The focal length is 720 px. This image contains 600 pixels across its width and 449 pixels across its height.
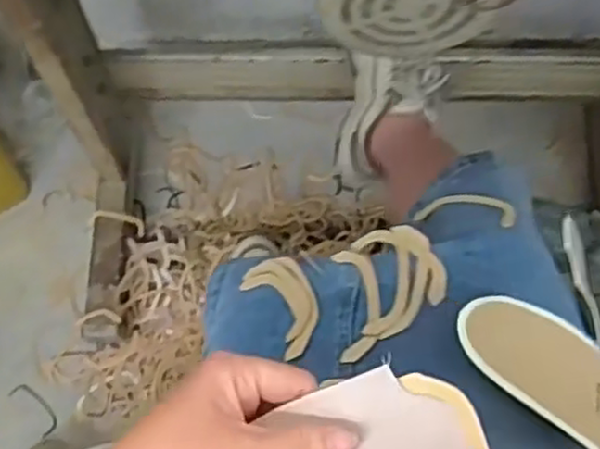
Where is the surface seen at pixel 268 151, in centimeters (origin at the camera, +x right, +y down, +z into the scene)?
(-5.3, -11.8, 118.4)

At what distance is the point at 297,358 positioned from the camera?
50.6cm

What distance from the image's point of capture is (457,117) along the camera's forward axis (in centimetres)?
106.6

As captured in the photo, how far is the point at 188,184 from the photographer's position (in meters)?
1.160

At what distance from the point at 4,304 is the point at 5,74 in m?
0.360

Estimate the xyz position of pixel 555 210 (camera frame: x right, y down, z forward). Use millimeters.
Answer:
(357, -18, 1040)

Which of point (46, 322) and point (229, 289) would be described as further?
point (46, 322)

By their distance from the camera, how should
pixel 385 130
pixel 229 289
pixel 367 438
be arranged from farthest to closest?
pixel 385 130 → pixel 229 289 → pixel 367 438

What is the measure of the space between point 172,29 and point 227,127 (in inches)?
6.96

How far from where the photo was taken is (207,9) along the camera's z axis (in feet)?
3.539

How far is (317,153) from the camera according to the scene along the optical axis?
1.169m

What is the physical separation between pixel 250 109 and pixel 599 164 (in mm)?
546

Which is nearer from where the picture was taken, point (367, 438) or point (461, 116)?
point (367, 438)

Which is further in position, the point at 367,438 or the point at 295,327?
the point at 295,327

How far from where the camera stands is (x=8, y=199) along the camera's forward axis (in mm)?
1140

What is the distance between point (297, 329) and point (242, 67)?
550mm

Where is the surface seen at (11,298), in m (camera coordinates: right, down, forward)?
(-0.446, 0.114, 1.086)

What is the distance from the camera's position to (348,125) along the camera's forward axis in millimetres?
939

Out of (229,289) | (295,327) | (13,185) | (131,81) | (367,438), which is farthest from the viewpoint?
(13,185)

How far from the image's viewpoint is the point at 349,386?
1.071ft

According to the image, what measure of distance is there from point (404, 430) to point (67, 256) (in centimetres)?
88.6

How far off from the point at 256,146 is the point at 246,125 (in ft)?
0.136

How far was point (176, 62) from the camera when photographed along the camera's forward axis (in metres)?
0.999
